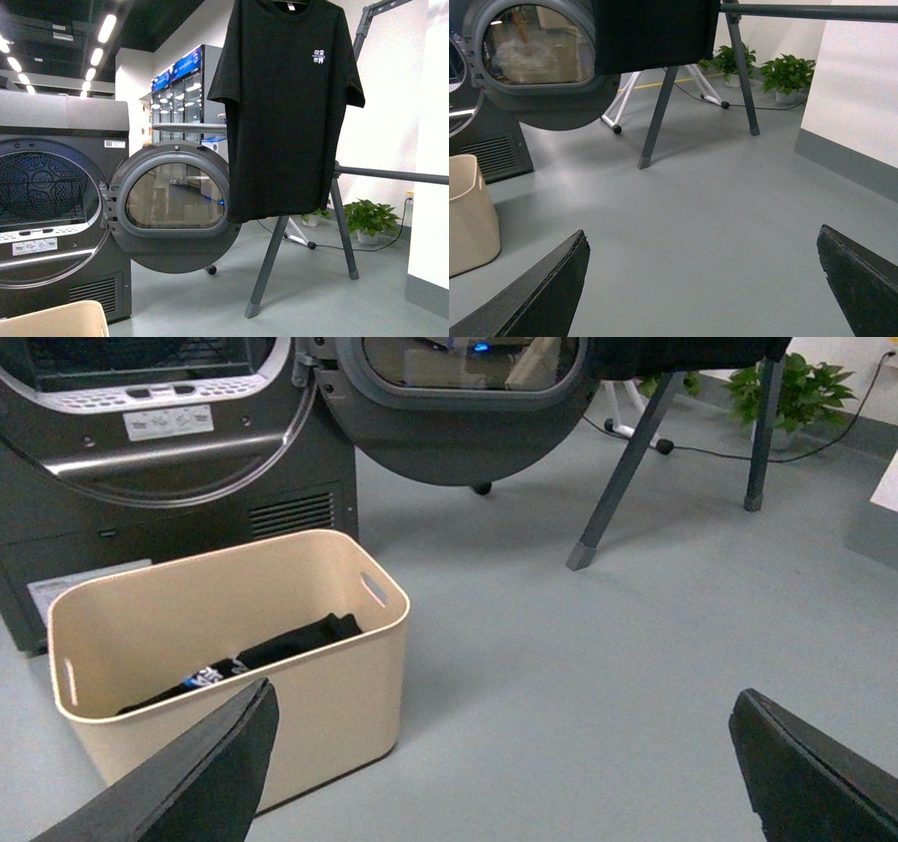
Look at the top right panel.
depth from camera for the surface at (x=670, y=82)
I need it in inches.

It's roughly 42.1 inches from the lens.

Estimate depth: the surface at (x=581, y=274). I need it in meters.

Roughly 0.093 meters from the viewpoint.

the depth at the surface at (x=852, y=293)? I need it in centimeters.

It's roughly 8.2 centimeters from the lens.

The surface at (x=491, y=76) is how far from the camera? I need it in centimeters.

I'd say 87.0 centimeters.

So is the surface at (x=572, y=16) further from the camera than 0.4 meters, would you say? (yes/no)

yes

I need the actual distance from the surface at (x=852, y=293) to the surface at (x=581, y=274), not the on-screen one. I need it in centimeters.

Around 8.5 centimeters, point to point.

